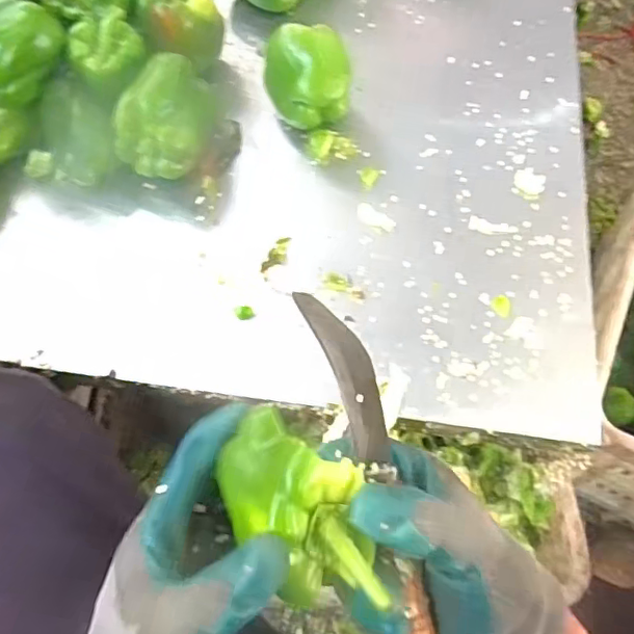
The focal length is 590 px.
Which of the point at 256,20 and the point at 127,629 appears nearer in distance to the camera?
the point at 127,629

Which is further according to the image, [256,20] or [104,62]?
[256,20]

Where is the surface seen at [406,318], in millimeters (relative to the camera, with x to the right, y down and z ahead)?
(85, 1, 557)

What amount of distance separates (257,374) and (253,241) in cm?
14.4

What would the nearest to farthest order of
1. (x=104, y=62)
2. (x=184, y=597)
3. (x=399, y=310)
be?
(x=184, y=597), (x=399, y=310), (x=104, y=62)

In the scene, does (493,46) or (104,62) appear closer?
(104,62)

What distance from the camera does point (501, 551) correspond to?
1.012ft

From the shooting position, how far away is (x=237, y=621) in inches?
10.70

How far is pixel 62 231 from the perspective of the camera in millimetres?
632

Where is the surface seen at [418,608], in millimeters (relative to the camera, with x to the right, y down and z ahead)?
(55, 158, 321)

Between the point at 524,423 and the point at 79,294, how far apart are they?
1.440ft

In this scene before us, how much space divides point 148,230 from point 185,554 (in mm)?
395

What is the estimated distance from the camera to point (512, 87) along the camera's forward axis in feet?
2.260

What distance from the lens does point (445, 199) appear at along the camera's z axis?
24.44 inches

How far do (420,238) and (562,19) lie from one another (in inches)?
15.14

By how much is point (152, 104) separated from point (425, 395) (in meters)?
0.385

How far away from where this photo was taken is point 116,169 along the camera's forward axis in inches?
25.25

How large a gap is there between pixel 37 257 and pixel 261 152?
26.4 centimetres

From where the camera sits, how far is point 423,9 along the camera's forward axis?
769mm

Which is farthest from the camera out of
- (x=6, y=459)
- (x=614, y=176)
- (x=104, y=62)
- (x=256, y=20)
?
(x=614, y=176)

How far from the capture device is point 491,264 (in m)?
0.582

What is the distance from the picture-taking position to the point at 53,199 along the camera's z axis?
653 millimetres

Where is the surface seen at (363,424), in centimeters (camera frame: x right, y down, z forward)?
(2.7, 6.3, 34.6)
